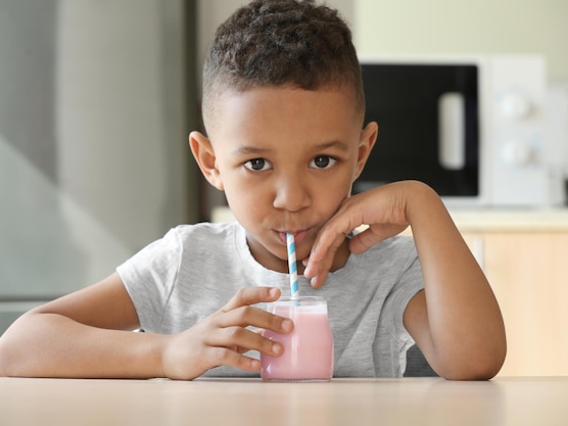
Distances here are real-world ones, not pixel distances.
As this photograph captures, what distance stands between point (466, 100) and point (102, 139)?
3.56 feet

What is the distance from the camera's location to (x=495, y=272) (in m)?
2.44

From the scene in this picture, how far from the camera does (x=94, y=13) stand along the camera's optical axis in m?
2.44

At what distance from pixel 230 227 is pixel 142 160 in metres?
1.08

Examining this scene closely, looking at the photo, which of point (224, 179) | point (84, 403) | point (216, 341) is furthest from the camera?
point (224, 179)

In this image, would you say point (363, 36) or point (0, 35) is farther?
point (363, 36)

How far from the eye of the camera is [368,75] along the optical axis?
104 inches

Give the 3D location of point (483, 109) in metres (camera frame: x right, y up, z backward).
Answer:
(0.61, 0.31, -2.71)

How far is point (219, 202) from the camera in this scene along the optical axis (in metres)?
2.78

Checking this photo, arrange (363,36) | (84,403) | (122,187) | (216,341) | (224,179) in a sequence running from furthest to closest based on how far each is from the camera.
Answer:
(363,36) → (122,187) → (224,179) → (216,341) → (84,403)

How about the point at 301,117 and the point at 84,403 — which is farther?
the point at 301,117

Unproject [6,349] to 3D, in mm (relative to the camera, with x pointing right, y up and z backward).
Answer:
(-351, -173, -1132)

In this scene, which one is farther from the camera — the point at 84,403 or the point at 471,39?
the point at 471,39

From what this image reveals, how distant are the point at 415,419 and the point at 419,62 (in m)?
2.26

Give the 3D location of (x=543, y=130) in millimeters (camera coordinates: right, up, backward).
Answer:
(803, 256, -2748)

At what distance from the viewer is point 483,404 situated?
61cm

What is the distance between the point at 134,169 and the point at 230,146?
1.33m

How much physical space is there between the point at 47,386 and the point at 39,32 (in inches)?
72.4

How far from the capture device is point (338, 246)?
125cm

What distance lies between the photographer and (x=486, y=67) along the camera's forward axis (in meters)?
2.70

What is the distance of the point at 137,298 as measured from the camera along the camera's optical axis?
4.26 feet

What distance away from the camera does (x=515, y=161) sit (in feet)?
8.78

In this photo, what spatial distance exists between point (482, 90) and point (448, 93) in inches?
4.2
